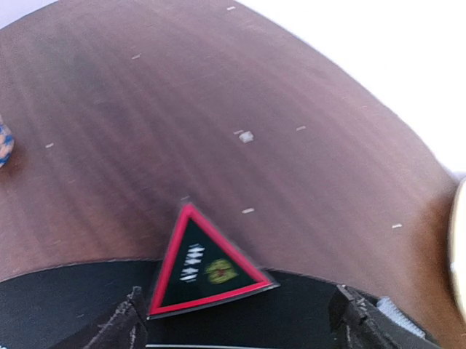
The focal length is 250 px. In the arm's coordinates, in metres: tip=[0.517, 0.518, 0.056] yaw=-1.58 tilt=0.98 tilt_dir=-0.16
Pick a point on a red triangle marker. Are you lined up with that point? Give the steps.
Red triangle marker: at (204, 272)
Going straight down, the gripper lands at: (230, 305)
Gap right in the image ≈ -0.013 m
Gap up in the image ≈ 0.016 m
Image right, in the arm's axes = (cos(yaw), sin(yaw)) = (cos(-1.58), sin(-1.58)) = (-0.009, -1.000)
Image up, in the arm's axes = (-sin(yaw), cos(yaw)) = (1.000, -0.009)
Move = gap right × image right + gap up × image up = -0.013 × (-0.009, -1.000) + 0.016 × (1.000, -0.009) = (0.016, 0.013) m
Target = tip + move = (0.517, 0.518) + (0.016, 0.013) = (0.533, 0.531) m
Length of the move = √(0.016² + 0.013²) = 0.021 m
Lined up (within 0.02 m)? 0.021 ≥ 0.02, so no
